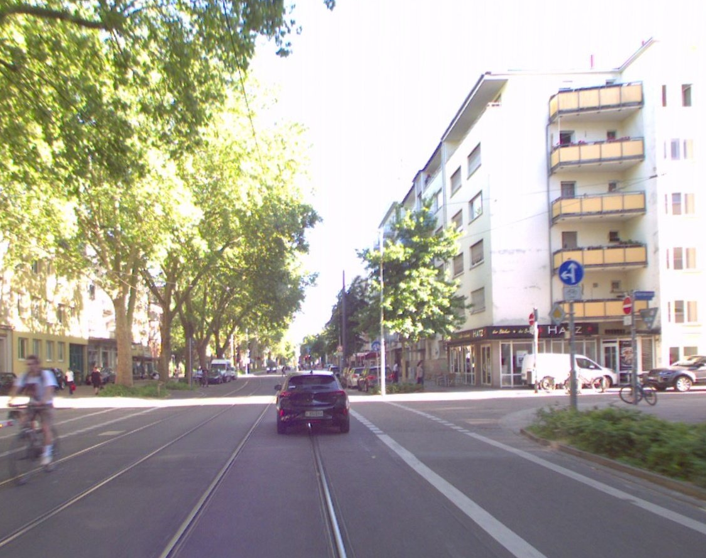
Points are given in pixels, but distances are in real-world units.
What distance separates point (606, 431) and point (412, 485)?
4.14 metres

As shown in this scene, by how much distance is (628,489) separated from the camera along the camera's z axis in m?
7.87

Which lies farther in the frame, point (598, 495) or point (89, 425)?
point (89, 425)

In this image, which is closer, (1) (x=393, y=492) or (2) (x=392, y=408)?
(1) (x=393, y=492)

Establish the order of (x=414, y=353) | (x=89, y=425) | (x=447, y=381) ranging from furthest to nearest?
(x=414, y=353), (x=447, y=381), (x=89, y=425)

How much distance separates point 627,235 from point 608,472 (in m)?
29.3

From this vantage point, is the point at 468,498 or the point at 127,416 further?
the point at 127,416

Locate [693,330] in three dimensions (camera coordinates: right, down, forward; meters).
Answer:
(17.13, 2.74, 32.76)

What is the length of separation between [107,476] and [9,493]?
1.48 meters

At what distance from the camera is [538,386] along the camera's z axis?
1314 inches

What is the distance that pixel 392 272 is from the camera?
3363cm

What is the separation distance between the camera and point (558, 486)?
7889 millimetres

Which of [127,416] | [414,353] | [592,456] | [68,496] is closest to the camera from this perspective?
[68,496]

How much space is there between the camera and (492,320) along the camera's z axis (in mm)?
34565

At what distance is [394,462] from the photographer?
965 cm

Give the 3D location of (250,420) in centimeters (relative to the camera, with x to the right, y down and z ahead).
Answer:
(-300, 408, 1717)

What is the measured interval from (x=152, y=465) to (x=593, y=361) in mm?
27744

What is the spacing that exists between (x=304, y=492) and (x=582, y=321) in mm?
30100

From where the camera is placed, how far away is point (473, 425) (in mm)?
15266

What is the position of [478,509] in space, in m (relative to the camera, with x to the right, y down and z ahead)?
(1.35, 2.47, 6.52)

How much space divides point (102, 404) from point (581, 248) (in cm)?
2572

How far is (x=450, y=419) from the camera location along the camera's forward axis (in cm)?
1663

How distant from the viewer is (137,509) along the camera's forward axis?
614 centimetres
